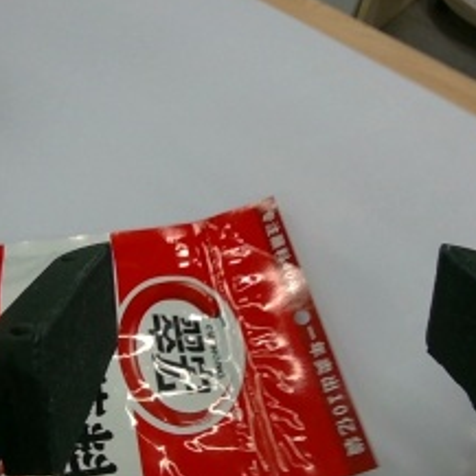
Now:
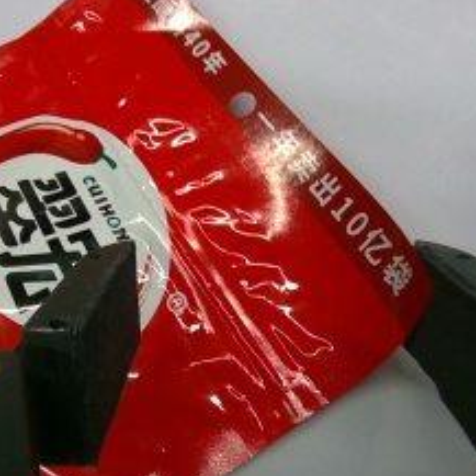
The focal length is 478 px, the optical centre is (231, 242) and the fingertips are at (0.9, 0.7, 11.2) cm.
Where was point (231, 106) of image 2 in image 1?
[295, 316]
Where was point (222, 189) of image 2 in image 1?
[276, 358]
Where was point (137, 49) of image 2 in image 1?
[254, 259]
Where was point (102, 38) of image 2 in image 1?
[236, 246]
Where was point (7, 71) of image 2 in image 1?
[180, 242]
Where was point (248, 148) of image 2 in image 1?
[297, 342]
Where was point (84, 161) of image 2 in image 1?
[209, 315]
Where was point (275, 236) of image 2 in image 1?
[296, 395]
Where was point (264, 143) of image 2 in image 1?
[306, 343]
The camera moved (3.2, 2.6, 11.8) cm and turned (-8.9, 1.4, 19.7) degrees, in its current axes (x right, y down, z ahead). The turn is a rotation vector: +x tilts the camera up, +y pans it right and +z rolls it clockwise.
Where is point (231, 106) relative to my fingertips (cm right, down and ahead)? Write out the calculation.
In image 1: (295, 316)
Lens distortion: small
Without the rotation = (295, 316) rotated by (8.9, -1.4, -19.7) degrees = (291, 219)
Parallax in y = 219 - 106 = 113 px
Pixels from centre = 219 - 242 = -23 px
Depth = (focal length * move down - pixels from centre * move ahead) / parallax = (478 * 2.6 - (-23) * 11.8) / 113 = (1242.8 - (-271.4)) / 113 = 1514.2 / 113 = 13.4 cm
Right of the camera = (x - centre x) * depth / focal length = (231 - 231) * 13.4 / 478 = 0.0 cm
Down from the camera = (y - centre y) * depth / focal length = (106 - 242) * 13.4 / 478 = -3.8 cm
From the fingertips = (right, down, depth) - fingertips = (0.0, -3.8, 13.4) - (0.9, 0.7, 11.2) = (-0.9, -4.5, 2.2) cm
Between the fingers? no
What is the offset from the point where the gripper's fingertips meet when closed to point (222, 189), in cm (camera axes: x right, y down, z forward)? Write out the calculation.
In image 1: (276, 358)
Lens distortion: small
Without the rotation = (276, 358) rotated by (8.9, -1.4, -19.7) degrees = (287, 264)
Parallax in y = 264 - 189 = 75 px
Pixels from centre = 264 - 242 = 22 px
Depth = (focal length * move down - pixels from centre * move ahead) / parallax = (478 * 2.6 - 22 * 11.8) / 75 = (1242.8 - 259.6) / 75 = 983.2 / 75 = 13.1 cm
Right of the camera = (x - centre x) * depth / focal length = (222 - 231) * 13.1 / 478 = -0.2 cm
Down from the camera = (y - centre y) * depth / focal length = (189 - 242) * 13.1 / 478 = -1.5 cm
From the fingertips = (right, down, depth) - fingertips = (-0.2, -1.5, 13.1) - (0.9, 0.7, 11.2) = (-1.1, -2.2, 1.9) cm
Between the fingers? no
